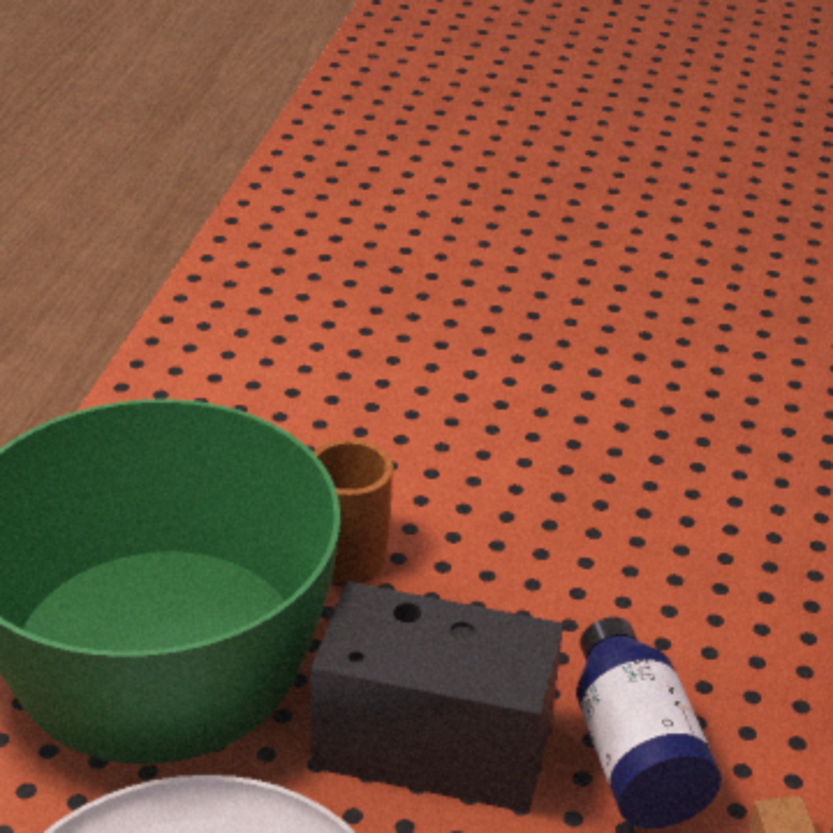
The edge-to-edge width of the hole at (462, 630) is 0.5 inches.
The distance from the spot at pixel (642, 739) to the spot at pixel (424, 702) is 4.3 inches.
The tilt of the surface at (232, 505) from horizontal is 76 degrees.
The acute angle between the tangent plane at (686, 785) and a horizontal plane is 90 degrees.
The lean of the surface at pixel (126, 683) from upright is 7 degrees.
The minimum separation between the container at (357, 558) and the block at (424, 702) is 2.7 inches.
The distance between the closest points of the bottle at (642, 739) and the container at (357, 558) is 5.1 inches.
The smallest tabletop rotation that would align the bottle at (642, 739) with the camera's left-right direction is 78 degrees.
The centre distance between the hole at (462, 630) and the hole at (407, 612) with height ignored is 1.2 inches.
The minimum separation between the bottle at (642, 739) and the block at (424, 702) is 0.4 inches.
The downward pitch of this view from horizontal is 38 degrees.
